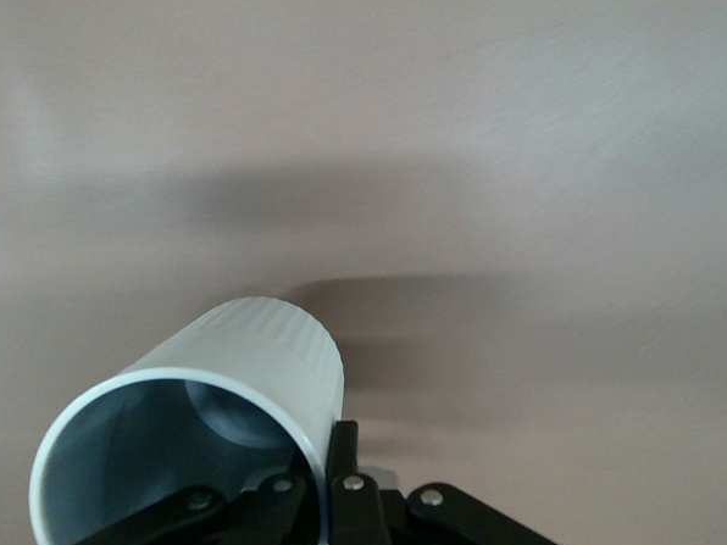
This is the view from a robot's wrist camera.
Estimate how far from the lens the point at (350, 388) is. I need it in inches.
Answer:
About 9.9 in.
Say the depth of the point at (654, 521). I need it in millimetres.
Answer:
About 246 mm.
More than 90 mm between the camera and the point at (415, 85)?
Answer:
Yes.
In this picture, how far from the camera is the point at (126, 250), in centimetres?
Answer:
About 25.0 cm.
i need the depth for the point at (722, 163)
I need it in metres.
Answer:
About 0.202 m.
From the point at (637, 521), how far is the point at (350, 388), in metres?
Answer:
About 0.167 m.
